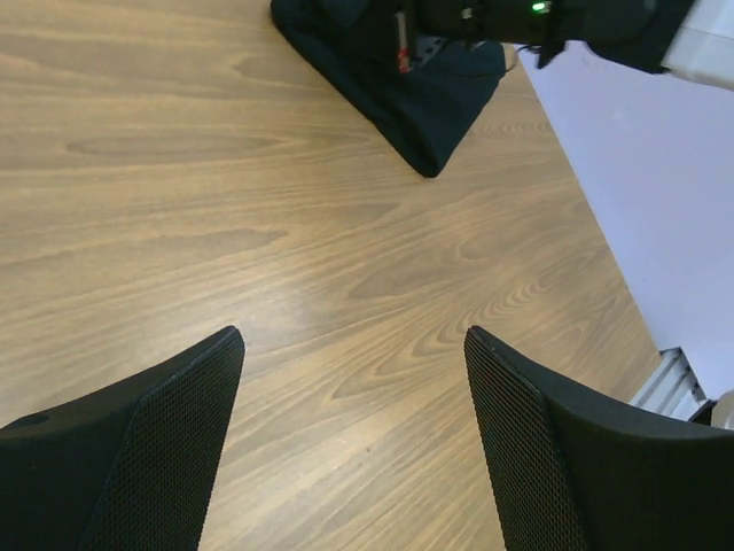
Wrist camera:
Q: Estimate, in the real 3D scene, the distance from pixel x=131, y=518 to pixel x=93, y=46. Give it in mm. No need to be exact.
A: 340
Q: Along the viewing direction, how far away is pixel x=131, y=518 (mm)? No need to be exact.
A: 81
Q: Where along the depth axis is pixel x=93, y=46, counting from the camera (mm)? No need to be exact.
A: 308
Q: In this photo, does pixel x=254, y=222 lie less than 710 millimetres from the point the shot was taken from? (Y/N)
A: Y.
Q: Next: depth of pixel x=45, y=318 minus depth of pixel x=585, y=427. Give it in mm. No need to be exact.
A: 172
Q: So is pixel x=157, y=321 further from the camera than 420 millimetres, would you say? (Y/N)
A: N.
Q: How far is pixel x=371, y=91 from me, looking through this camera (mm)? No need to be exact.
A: 450
